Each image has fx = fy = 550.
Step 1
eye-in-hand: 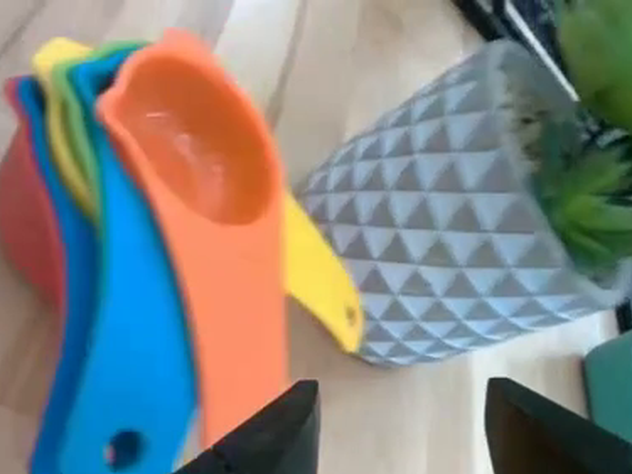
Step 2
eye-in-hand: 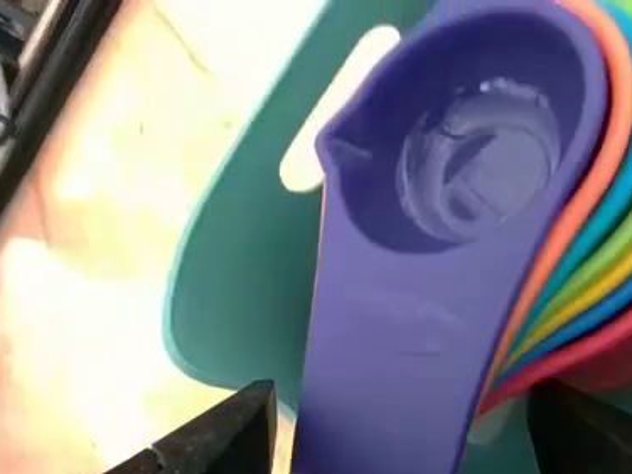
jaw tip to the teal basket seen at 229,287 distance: 2 in
